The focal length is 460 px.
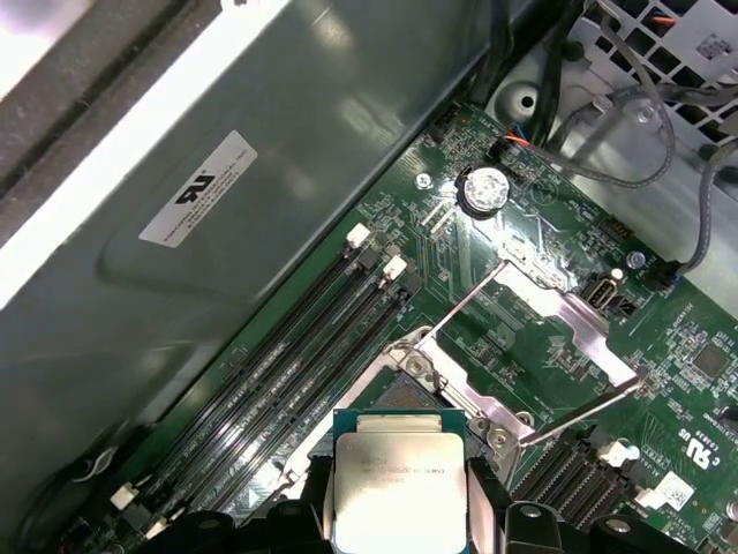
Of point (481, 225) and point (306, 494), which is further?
point (481, 225)

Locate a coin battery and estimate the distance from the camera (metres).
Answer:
(486, 187), 0.202 metres

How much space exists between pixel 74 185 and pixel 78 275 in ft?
0.118

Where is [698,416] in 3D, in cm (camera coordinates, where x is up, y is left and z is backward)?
(-5.7, -14.3, -19.6)

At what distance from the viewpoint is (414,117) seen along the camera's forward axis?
0.196m

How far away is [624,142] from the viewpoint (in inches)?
8.74

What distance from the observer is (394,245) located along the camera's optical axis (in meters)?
0.207

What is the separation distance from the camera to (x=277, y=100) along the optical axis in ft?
0.324

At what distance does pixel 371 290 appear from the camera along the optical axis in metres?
0.201

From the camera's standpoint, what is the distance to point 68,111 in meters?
0.057

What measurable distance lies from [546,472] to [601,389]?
0.142ft

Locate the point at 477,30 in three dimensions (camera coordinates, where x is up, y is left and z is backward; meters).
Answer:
(0.100, -0.044, -0.179)

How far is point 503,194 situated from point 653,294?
80 mm

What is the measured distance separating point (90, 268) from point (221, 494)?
14.6 cm

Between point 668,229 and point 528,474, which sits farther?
point 668,229

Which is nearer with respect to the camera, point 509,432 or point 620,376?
point 620,376

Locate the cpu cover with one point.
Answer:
(589,334)

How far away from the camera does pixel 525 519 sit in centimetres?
10.4

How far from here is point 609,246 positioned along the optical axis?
0.204 m
